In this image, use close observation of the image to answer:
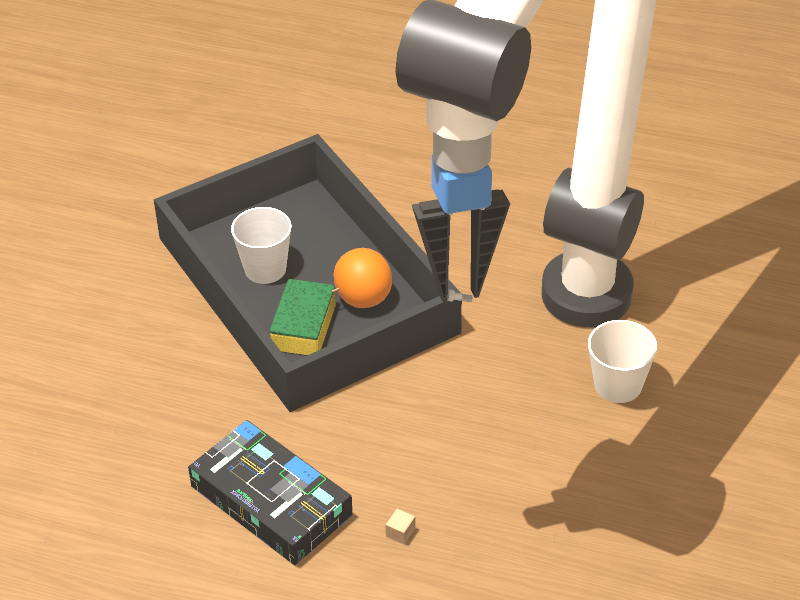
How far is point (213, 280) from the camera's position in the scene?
2.307 m

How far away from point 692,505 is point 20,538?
2.660 ft

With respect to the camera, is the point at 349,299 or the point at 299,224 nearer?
the point at 349,299

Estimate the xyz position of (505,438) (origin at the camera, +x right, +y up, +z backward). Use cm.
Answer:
(13.2, -17.4, -220.0)

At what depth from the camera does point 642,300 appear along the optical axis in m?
2.365

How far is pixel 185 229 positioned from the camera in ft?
7.769

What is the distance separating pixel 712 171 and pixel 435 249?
84.9 centimetres

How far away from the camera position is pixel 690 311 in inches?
92.50

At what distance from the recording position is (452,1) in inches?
112.06

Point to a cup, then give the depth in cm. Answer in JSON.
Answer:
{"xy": [262, 243], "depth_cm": 241.8}

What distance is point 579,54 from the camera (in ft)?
9.001

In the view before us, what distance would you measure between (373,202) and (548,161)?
312 mm

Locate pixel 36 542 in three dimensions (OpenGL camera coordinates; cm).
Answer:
(-43.5, -29.0, -209.8)

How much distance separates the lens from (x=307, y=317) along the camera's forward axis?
229.5cm

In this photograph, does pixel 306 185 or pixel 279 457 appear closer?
pixel 279 457

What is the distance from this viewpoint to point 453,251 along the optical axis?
2.438 meters

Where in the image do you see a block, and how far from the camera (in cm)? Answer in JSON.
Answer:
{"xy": [400, 526], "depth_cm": 207.6}

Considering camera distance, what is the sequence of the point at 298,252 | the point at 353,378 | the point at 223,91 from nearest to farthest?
the point at 353,378 < the point at 298,252 < the point at 223,91

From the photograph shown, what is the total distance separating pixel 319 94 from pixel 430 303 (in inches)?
21.78
